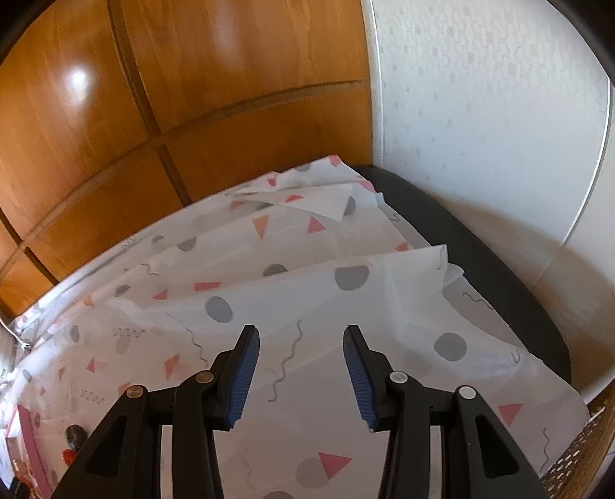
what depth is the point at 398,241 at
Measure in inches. 11.5 in.
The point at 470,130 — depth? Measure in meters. 0.244 m.
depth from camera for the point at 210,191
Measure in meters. 0.385 m.
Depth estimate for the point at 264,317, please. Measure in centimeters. 21.8 cm.
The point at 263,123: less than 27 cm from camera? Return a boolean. False
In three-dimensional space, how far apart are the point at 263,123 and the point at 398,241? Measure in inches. 10.9 in.
